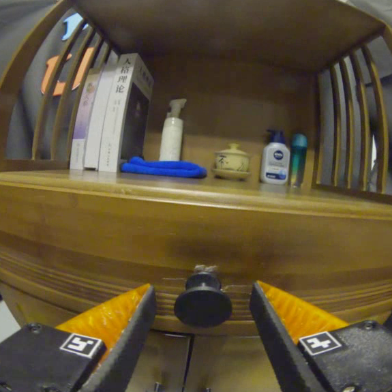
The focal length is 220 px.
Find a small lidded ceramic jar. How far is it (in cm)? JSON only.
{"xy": [232, 159], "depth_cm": 42.1}
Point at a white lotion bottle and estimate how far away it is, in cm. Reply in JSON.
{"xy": [274, 159], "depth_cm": 46.1}
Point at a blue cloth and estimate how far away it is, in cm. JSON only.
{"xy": [163, 168], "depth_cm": 35.2}
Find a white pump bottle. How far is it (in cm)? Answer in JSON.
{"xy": [172, 133], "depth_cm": 44.1}
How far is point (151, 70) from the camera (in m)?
0.46
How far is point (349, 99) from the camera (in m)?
0.31
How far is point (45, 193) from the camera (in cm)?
14.9
